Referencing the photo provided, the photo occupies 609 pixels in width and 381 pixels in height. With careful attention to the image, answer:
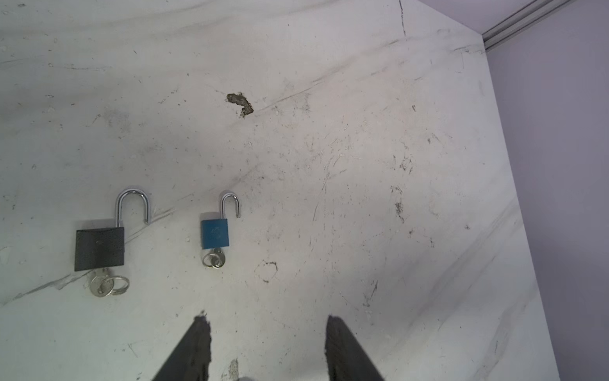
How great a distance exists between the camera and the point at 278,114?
1.007 feet

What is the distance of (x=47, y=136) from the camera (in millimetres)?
184

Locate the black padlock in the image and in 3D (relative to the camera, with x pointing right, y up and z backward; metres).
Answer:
(99, 248), at (-0.156, -0.041, -0.184)

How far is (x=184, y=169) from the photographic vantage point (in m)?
0.238

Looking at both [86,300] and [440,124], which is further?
[440,124]

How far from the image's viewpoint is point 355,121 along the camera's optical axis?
375 millimetres

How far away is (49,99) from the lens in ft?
0.618

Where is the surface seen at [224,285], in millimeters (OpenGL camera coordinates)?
(-76, -82, -240)

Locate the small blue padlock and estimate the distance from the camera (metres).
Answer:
(215, 232), 0.233 metres

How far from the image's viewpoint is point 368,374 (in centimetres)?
7.1

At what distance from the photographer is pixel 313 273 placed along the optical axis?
29.4 centimetres

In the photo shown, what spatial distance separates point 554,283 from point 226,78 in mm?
696

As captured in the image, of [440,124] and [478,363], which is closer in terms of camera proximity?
[478,363]

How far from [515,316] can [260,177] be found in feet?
1.621

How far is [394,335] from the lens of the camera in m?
0.341

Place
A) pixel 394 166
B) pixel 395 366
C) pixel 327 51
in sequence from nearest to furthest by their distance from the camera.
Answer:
pixel 395 366, pixel 327 51, pixel 394 166

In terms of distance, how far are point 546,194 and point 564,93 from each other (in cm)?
18.7

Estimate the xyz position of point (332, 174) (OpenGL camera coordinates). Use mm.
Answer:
(32, 19, -335)

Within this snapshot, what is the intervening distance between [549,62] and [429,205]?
43.7 cm
